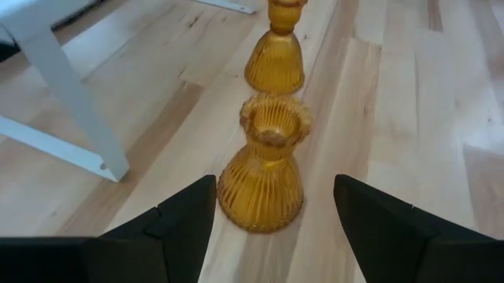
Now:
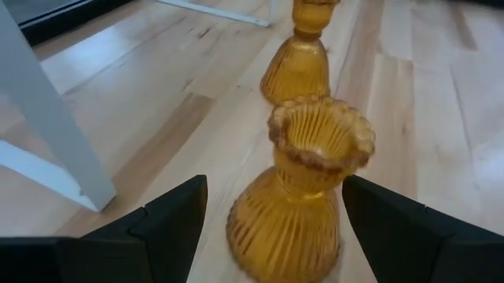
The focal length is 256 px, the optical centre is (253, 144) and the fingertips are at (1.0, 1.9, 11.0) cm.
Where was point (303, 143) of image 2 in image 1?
[266, 126]
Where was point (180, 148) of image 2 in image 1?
[178, 129]
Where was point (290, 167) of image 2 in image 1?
[256, 144]
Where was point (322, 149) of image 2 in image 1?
[279, 130]
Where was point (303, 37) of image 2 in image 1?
[278, 31]
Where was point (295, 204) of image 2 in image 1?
[264, 171]
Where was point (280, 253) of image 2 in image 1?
[255, 205]
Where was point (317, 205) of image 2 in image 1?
[280, 167]
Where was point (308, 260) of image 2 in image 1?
[275, 210]
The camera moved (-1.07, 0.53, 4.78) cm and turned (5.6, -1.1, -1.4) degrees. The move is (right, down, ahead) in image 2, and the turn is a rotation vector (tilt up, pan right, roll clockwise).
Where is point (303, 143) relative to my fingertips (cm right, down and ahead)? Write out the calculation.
In image 1: (266, 126)
Lens distortion: small
Without the rotation = (266, 126) rotated by (-5.6, 1.1, 1.4) degrees = (271, 151)
Parallax in x = 271 − 303 = -32 px
Pixels from centre = 271 − 253 = 18 px
Depth = (focal length × move right − pixels from centre × move ahead) ÷ parallax = (256 × (-1.07) − 18 × 4.78) ÷ (-32) = (-273.92 − 86.04) ÷ (-32) = -359.96 ÷ (-32) = 11.2 cm
Right of the camera = (x − centre x) × depth ÷ focal length = (303 − 253) × 11.2 ÷ 256 = 2.2 cm
Down from the camera = (y − centre y) × depth ÷ focal length = (143 − 144) × 11.2 ÷ 256 = 0.0 cm
From the fingertips = (right, down, depth) − fingertips = (2.2, 0.0, 11.2) − (1.0, 1.9, 11.0) = (1.2, -1.9, 0.2) cm
Between the fingers? maybe
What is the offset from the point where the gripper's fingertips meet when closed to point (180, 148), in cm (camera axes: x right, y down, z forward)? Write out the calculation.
In image 1: (178, 129)
Lens distortion: small
Without the rotation = (178, 129) rotated by (-5.6, 1.1, 1.4) degrees = (183, 152)
Parallax in y = 152 − 148 = 4 px, too small to triangulate
Estimated depth ≈ 21.5 cm
Right of the camera = (x − centre x) × depth ÷ focal length = (180 − 253) × 21.5 ÷ 256 = -6.1 cm
Down from the camera = (y − centre y) × depth ÷ focal length = (148 − 144) × 21.5 ÷ 256 = 0.3 cm
From the fingertips = (right, down, depth) − fingertips = (-6.1, 0.3, 21.5) − (1.0, 1.9, 11.0) = (-7.1, -1.6, 10.5) cm
Between the fingers? no
